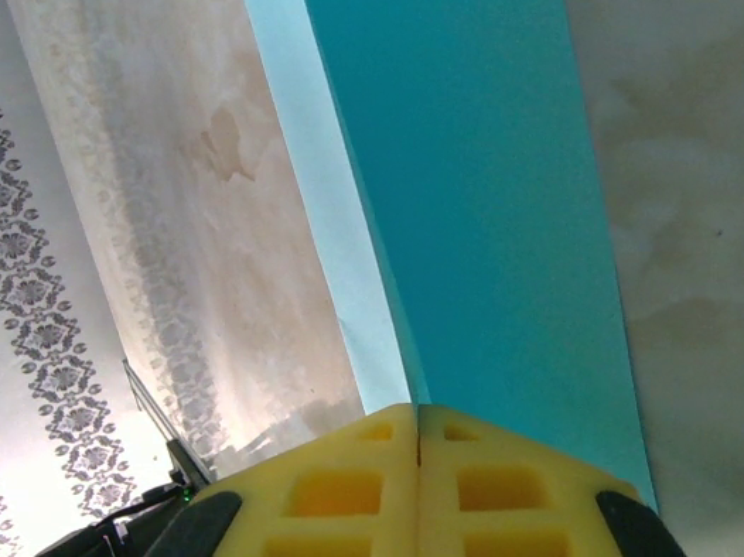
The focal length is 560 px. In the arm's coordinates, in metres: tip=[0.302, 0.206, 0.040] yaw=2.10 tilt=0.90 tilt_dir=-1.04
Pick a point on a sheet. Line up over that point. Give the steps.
Sheet: at (483, 161)
Going straight down, the gripper lands at: (533, 361)
Offset right in the image ≈ -0.005 m
Offset up in the image ≈ 0.042 m
Image right, in the arm's axes = (cos(yaw), sin(yaw)) = (cos(2.10), sin(2.10)) = (-0.505, 0.863)
Image up, in the arm's axes = (-sin(yaw), cos(yaw)) = (-0.863, -0.505)
Move = offset right * image right + offset up * image up = -0.005 * (-0.505, 0.863) + 0.042 * (-0.863, -0.505) = (-0.034, -0.026) m
New position = tip + move = (0.302, 0.206) + (-0.034, -0.026) = (0.268, 0.180) m
Length of the move = sqrt((-0.034)^2 + (-0.026)^2) = 0.043 m
Already lined up (within 0.02 m)? 0.043 >= 0.02, so no
